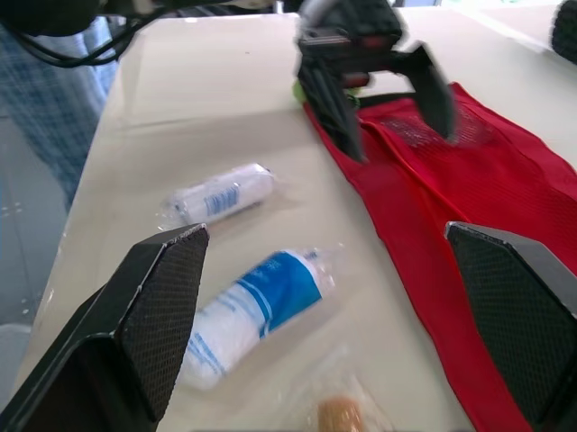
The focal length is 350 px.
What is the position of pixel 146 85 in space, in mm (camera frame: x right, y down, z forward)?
(-169, -154, 408)

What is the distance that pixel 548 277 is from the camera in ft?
0.212

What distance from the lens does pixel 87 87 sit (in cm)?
60.1

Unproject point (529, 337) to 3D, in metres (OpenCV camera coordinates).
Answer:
(0.046, 0.024, 0.067)

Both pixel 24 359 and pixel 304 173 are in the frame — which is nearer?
pixel 24 359

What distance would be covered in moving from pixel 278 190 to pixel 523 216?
0.573 feet

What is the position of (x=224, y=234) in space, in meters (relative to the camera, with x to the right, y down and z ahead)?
(-0.046, 0.013, 0.243)

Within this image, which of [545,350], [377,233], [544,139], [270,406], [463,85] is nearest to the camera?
[545,350]

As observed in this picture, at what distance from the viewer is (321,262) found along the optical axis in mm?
209

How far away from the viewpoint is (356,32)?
0.765 ft

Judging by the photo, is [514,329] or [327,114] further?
[327,114]

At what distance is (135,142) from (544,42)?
583 mm

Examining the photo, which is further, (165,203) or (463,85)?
(463,85)

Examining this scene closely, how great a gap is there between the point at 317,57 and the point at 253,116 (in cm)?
13.3

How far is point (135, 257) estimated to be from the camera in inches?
2.85

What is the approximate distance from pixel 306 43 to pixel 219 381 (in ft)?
0.682

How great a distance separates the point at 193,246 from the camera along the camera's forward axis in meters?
0.092

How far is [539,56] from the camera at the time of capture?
473 mm

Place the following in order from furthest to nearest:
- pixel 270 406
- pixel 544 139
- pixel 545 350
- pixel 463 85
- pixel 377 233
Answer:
pixel 463 85 > pixel 544 139 > pixel 377 233 > pixel 270 406 > pixel 545 350

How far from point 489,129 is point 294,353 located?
263 millimetres

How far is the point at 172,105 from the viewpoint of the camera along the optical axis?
37.6 centimetres

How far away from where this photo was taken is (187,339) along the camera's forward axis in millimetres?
82

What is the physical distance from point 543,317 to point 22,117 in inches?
29.80
